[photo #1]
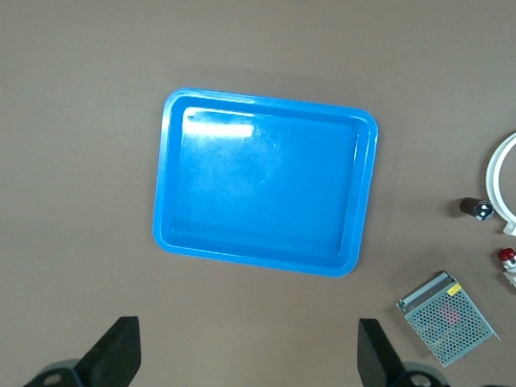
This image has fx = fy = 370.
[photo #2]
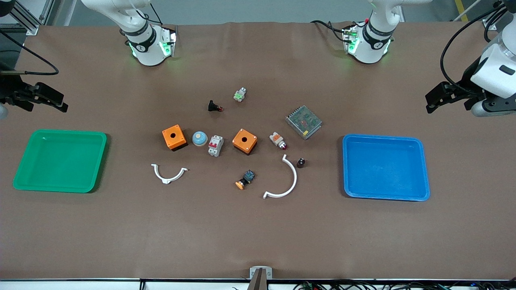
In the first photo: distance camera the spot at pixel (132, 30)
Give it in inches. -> 23.6
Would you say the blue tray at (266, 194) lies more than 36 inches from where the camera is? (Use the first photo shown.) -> No.
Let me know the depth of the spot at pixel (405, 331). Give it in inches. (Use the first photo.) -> 24.3
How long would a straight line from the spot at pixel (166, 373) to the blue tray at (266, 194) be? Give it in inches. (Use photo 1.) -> 14.6
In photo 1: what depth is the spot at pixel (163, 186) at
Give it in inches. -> 23.6
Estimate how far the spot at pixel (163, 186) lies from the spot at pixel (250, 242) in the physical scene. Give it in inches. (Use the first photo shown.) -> 6.7
